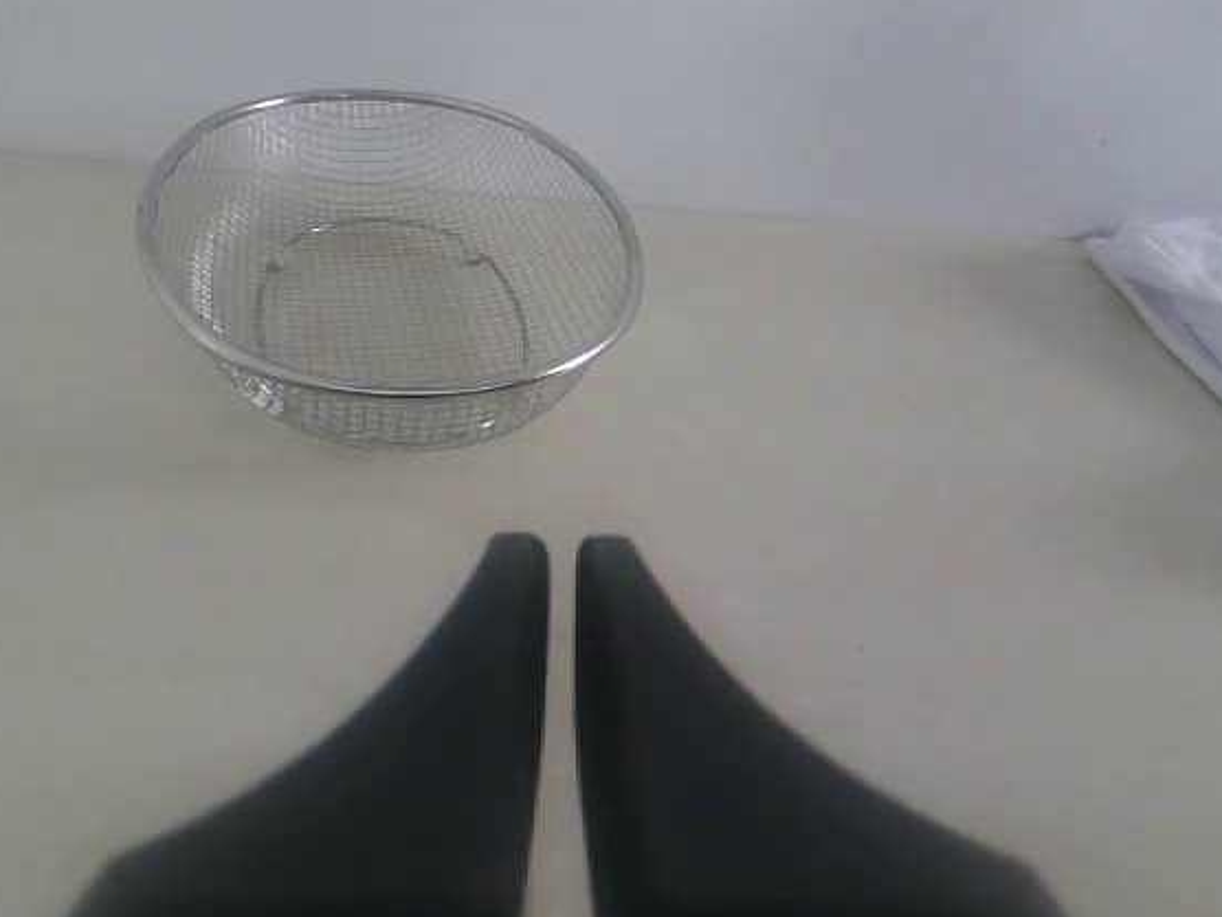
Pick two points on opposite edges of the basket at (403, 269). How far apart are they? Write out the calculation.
Real span ≈ 19.0 cm
Edge pixels: (146, 269), (640, 269)
Span in the image = 640 - 146 = 494 px
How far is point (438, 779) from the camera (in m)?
0.065
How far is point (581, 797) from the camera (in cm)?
8.1
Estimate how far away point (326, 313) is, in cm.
53.0
